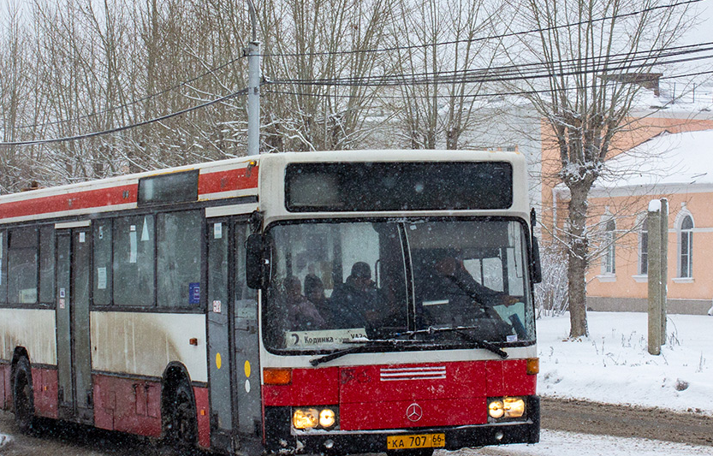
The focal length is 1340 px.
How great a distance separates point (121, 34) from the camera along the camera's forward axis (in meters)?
40.3

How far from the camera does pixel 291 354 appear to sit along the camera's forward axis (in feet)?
33.7

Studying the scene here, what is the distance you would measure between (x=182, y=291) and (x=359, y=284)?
228cm

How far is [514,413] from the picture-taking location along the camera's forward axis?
1074cm

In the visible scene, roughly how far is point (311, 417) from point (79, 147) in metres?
34.2

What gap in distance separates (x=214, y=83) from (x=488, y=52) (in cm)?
761

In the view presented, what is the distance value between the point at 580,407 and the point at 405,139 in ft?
48.4

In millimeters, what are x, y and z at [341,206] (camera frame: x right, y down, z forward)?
(-115, -169, 10531)

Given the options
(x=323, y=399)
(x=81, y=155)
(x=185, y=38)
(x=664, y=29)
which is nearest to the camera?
(x=323, y=399)

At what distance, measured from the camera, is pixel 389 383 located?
10.3 metres

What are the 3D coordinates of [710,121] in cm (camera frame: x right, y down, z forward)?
(1498, -451, 5754)

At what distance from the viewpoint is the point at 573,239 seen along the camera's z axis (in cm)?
2977

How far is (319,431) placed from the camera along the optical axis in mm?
10270

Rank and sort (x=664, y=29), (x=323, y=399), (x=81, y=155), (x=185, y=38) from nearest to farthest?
1. (x=323, y=399)
2. (x=664, y=29)
3. (x=185, y=38)
4. (x=81, y=155)

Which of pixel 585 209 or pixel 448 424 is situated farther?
pixel 585 209

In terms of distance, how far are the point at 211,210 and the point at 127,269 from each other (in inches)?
80.1

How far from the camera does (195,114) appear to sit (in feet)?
116

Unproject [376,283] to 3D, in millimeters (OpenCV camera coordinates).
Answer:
(150, 430, 10433)

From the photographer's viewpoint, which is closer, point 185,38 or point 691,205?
point 185,38

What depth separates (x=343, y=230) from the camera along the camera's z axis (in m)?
10.5

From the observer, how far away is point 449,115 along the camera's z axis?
31098mm

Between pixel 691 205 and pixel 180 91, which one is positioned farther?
pixel 691 205

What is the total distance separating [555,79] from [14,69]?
27.1 meters
